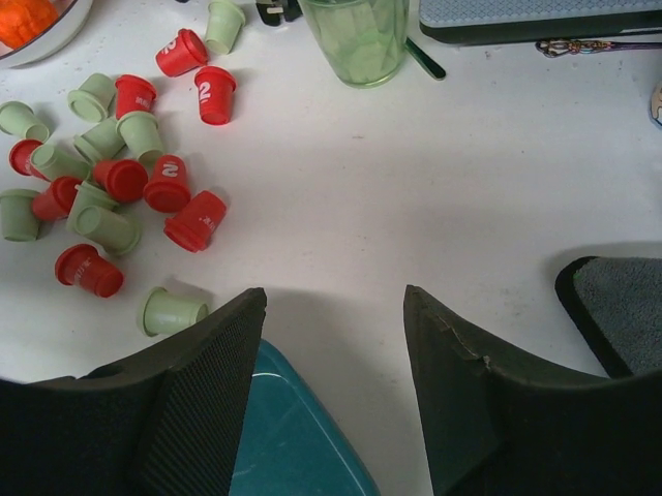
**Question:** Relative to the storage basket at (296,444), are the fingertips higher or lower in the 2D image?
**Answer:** Higher.

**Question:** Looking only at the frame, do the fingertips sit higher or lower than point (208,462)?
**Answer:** Higher.

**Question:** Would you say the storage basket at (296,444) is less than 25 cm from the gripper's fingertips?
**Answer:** Yes.

